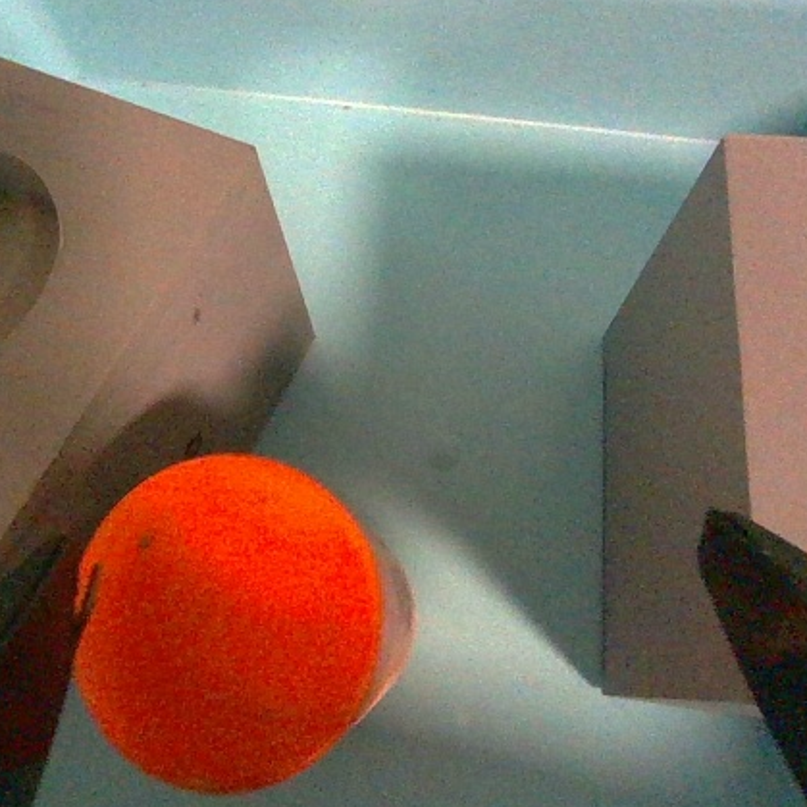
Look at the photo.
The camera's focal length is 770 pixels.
Question: Hey, how wide's the small orange cylinder in centimetres?
Answer: About 4.7 cm

Question: What depth would a depth sensor at the camera report for the small orange cylinder in centimetres?
Answer: About 11.1 cm

